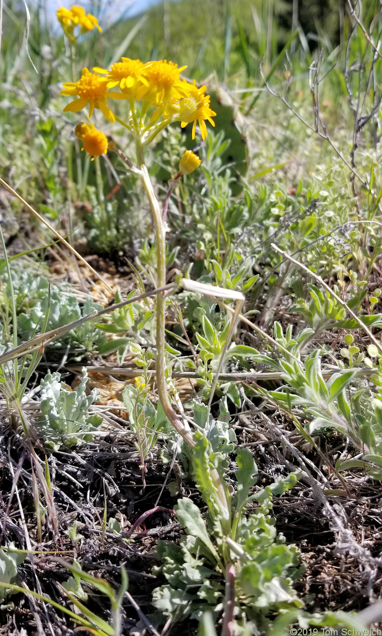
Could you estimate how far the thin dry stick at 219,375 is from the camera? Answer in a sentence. Relative to the camera, the thin dry stick at 219,375 sits at a depth of 298 millimetres.
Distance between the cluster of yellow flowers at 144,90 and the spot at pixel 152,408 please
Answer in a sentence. The actual distance between the cluster of yellow flowers at 144,90 and the spot at pixel 152,408 is close to 138 millimetres.
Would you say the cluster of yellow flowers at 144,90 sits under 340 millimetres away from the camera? Yes
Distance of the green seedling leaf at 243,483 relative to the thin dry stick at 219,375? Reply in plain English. Straight-line distance, the thin dry stick at 219,375 to the green seedling leaf at 243,483: 63 millimetres.
